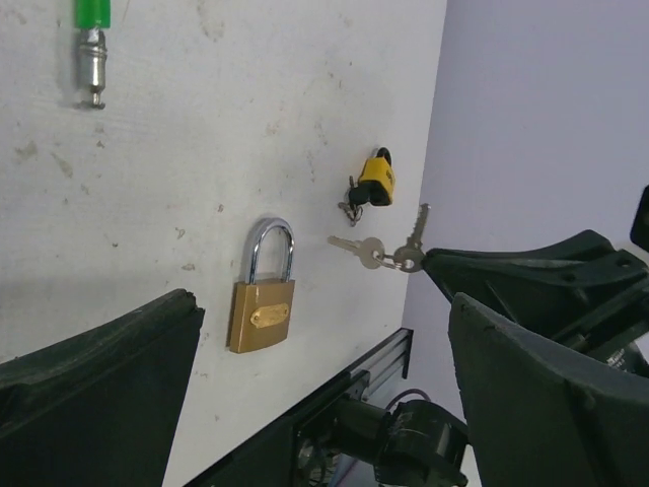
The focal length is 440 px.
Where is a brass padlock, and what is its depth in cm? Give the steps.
Pixel: (261, 296)
Edges: (256, 349), (273, 218)
Span in the image = √((273 - 256)² + (349 - 218)²) = 132 px
Physical span ≈ 10.0 cm
Distance from the camera = focal length · physical span / span in the image = 440 · 10.0 / 132 = 33.3 cm
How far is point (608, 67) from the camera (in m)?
0.642
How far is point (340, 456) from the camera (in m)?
0.549
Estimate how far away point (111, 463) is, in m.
0.093
